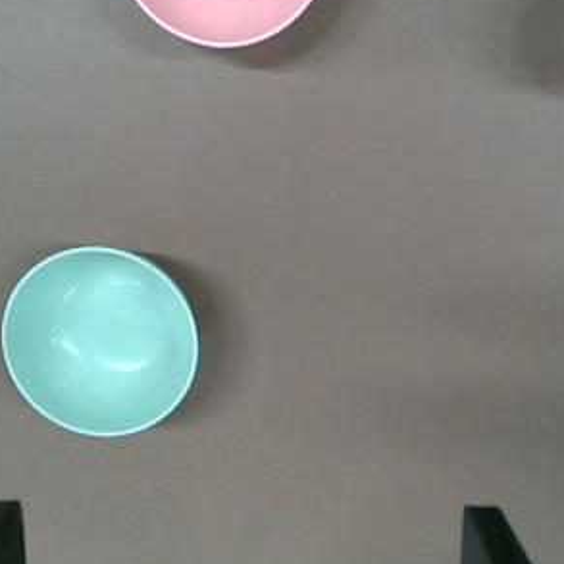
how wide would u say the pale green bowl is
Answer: roughly 13.7cm
